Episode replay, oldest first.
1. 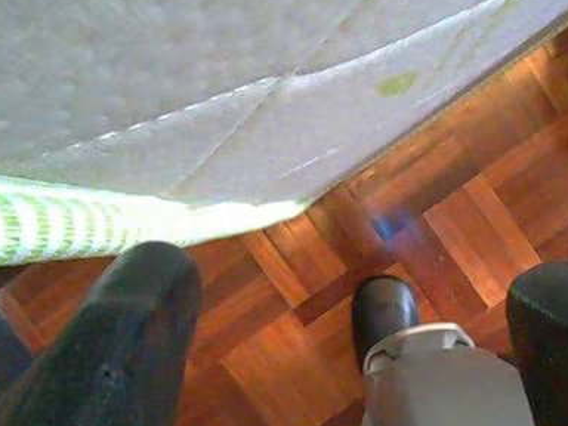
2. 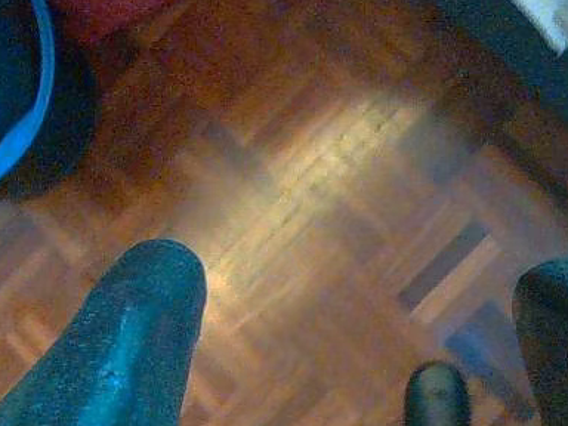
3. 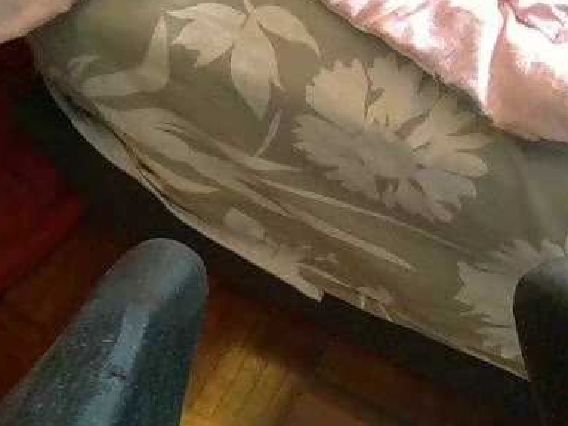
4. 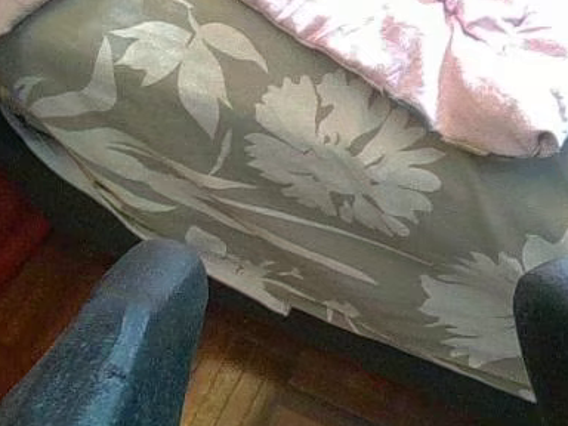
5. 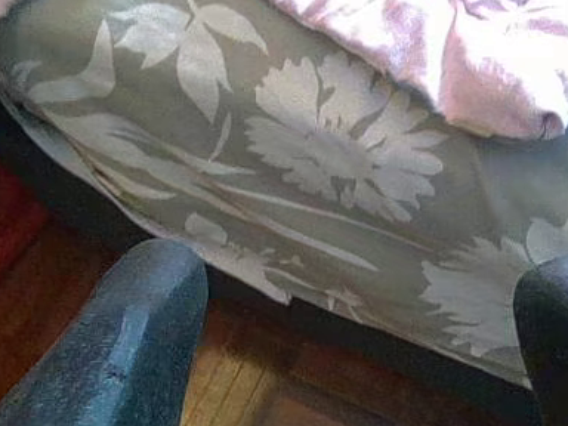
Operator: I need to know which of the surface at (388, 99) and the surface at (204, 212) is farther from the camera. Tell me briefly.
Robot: The surface at (204, 212) sits farther back.
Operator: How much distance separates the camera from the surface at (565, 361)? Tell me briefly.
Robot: Depth: 8.2 centimeters.
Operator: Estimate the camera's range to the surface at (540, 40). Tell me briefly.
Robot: Close to 25.8 centimeters.
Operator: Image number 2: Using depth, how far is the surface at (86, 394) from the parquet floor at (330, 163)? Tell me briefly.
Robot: roughly 64.5 centimeters
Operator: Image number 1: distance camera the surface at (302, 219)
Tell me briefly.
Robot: Its depth is about 67.0 centimeters.
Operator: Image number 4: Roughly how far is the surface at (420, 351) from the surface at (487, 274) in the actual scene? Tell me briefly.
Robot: Somewhere around 13.6 centimeters.
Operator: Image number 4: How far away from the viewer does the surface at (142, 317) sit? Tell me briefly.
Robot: The surface at (142, 317) sits about 7.3 centimeters away.
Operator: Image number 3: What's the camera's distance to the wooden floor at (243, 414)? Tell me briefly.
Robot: It's about 63.6 centimeters away.
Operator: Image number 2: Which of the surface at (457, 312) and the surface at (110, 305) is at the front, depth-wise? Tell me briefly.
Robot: The surface at (110, 305) is closest.
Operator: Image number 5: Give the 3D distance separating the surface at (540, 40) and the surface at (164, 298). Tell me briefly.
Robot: My estimate is 23.4 centimeters.
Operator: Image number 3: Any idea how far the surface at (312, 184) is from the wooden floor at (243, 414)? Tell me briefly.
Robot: roughly 35.3 centimeters
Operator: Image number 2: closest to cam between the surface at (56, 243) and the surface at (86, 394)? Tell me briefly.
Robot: the surface at (86, 394)
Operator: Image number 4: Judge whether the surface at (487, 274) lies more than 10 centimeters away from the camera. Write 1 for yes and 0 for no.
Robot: 1
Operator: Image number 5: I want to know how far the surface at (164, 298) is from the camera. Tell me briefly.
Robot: Somewhere near 8.2 centimeters.
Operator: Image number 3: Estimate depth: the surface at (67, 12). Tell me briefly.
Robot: It's roughly 37.7 centimeters from the lens.
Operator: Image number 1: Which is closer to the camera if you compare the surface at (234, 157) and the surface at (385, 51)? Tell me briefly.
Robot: That's the surface at (385, 51).
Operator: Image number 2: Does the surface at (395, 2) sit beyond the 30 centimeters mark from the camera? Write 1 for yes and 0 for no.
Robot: 1
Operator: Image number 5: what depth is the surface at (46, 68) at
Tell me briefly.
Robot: About 38.2 centimeters.
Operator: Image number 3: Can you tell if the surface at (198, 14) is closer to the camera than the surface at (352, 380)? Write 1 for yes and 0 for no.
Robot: 1
